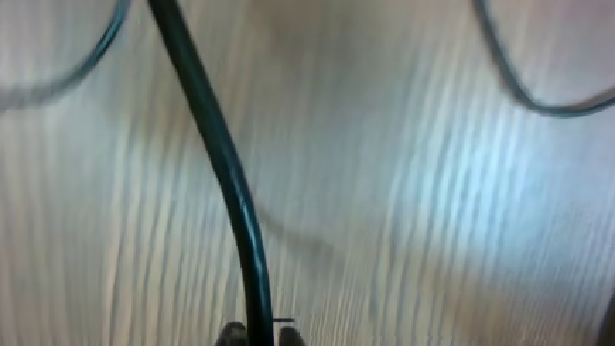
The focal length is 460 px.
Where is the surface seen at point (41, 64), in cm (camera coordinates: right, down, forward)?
(-13.8, -5.7, 22.9)

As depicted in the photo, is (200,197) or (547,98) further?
(547,98)

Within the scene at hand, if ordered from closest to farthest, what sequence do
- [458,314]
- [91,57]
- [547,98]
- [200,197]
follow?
[91,57] → [200,197] → [547,98] → [458,314]

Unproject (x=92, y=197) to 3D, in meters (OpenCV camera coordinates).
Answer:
(-0.121, 0.014, 0.250)

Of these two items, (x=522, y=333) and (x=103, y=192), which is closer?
(x=103, y=192)

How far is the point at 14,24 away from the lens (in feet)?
0.728

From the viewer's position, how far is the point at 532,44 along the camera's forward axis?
0.922 feet

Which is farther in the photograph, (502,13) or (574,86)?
(574,86)

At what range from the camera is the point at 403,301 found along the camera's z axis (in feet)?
1.007

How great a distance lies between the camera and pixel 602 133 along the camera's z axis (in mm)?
306

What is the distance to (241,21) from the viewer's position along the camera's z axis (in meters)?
0.245

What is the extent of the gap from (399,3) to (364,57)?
1.36 inches

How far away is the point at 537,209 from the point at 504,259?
39 mm

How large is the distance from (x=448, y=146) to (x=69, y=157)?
22.0 cm

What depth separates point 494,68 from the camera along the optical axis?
0.280 m

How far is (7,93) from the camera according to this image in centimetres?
22.9

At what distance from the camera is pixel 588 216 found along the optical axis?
1.047ft

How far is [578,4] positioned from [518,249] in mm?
154

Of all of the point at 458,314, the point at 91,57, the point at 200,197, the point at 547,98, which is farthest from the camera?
the point at 458,314

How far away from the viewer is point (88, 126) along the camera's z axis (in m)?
0.241

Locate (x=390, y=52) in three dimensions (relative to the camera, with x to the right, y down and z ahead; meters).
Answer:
(0.047, -0.068, 0.265)

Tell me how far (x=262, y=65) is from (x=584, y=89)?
7.88 inches

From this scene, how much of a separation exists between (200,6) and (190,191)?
0.101 m
